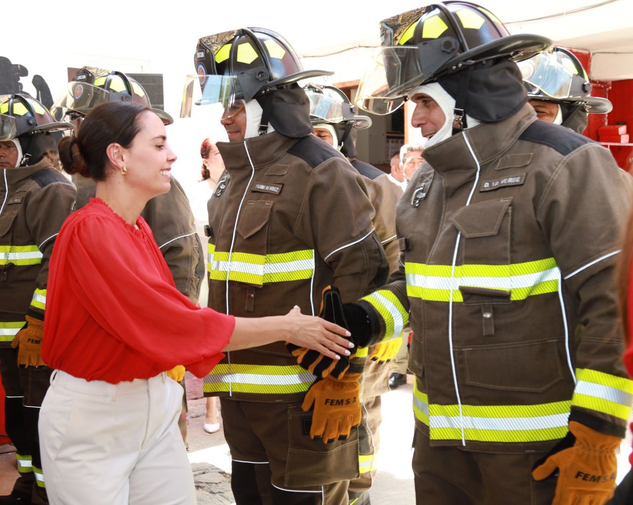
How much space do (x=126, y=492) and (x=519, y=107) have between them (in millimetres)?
1705

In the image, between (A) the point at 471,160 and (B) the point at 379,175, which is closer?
(A) the point at 471,160

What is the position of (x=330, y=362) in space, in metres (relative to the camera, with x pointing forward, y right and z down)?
(2.54, 0.05, 0.40)

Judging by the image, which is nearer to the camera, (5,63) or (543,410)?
(543,410)

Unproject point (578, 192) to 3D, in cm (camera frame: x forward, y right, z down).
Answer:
(188, 71, -16)

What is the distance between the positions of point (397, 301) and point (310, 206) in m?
0.54

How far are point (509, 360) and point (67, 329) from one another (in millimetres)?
1344

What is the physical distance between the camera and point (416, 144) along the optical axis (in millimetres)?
6781

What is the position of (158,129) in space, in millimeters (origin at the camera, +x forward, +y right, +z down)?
(2467, -562, -437)

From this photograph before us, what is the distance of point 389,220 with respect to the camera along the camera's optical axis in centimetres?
440

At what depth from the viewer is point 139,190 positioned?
2.41 meters

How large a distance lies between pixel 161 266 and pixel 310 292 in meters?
0.62

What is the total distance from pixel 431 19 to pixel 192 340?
134cm

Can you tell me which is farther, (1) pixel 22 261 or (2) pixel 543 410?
(1) pixel 22 261

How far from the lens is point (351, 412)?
8.73 ft

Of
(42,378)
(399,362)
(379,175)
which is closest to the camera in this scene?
(42,378)

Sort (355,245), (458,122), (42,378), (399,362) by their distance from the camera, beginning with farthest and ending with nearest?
1. (399,362)
2. (42,378)
3. (355,245)
4. (458,122)

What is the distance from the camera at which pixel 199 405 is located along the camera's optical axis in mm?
5961

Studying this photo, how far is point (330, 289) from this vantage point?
2.54 meters

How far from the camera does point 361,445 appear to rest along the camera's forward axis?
3.46 metres

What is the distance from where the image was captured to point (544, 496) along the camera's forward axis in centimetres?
193

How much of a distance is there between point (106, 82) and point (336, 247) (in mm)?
2274

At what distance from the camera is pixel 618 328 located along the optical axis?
178 centimetres
